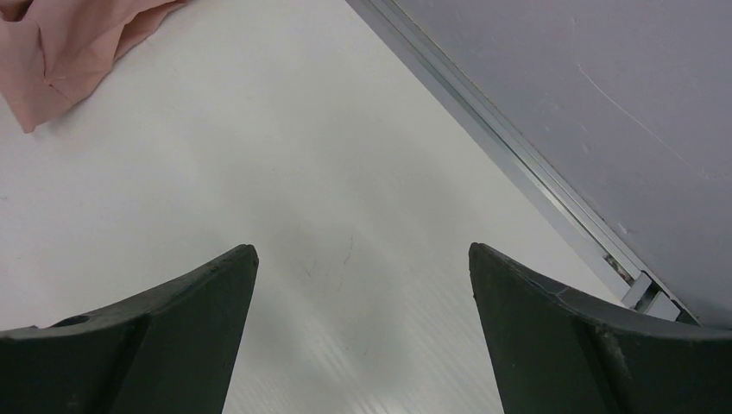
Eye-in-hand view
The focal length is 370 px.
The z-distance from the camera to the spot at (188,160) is 23.0 cm.
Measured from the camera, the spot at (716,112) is 22.6 cm away.
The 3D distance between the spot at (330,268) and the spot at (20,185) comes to 17.9 cm.
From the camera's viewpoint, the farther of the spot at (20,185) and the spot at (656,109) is the spot at (656,109).
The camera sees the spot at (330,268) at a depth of 22.4 cm.
